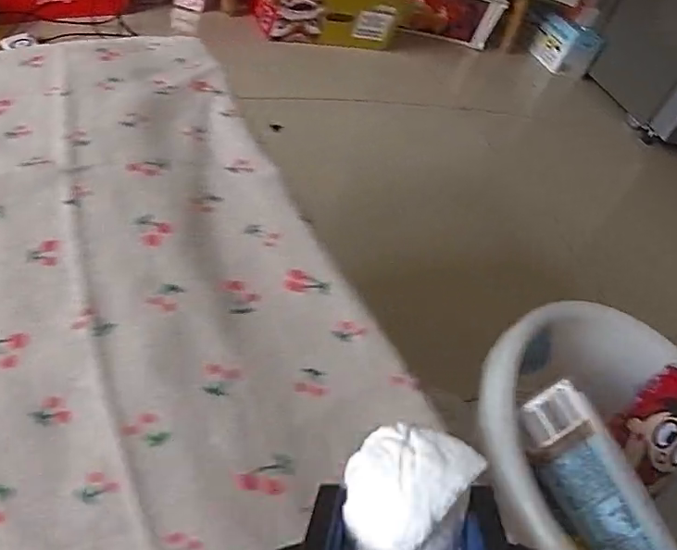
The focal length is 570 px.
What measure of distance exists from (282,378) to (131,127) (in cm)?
15.1

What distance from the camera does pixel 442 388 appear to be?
620mm

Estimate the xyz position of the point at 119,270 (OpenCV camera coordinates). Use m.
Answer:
(-0.083, -0.004, 0.205)

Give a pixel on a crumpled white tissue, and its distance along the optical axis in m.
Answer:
(409, 497), 0.105 m

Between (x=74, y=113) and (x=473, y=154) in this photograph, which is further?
(x=473, y=154)

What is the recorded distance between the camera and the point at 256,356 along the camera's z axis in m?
0.201

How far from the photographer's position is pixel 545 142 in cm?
113.0

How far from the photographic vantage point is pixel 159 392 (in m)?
0.178

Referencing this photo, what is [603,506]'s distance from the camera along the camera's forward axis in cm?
21.0

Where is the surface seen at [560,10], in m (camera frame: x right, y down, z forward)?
(0.596, -0.773, 1.408)

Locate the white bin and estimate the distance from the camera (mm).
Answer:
[502, 372], 240 mm

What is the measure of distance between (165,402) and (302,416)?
0.047 meters

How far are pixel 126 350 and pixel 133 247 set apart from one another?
0.048 meters

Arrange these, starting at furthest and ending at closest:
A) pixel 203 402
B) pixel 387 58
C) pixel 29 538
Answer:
pixel 387 58
pixel 203 402
pixel 29 538

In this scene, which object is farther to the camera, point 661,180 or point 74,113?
point 661,180

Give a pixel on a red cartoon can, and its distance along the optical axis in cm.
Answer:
(672, 428), 25.3 cm

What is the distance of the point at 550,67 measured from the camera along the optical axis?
147.0cm

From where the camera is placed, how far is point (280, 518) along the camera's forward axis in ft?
0.530

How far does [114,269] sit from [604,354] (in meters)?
0.274

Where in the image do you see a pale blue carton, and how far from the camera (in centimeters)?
(602, 493), 21.2 centimeters

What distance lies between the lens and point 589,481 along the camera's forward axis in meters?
0.215
